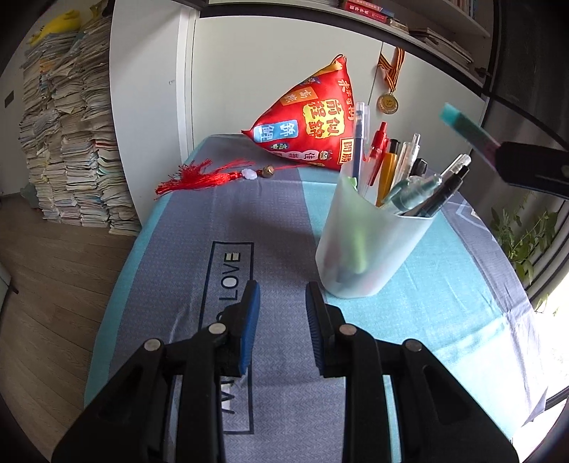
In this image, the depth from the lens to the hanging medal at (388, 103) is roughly 21 inches.
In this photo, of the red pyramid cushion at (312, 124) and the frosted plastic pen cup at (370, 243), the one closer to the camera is the frosted plastic pen cup.
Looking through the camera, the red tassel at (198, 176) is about 11 inches away.
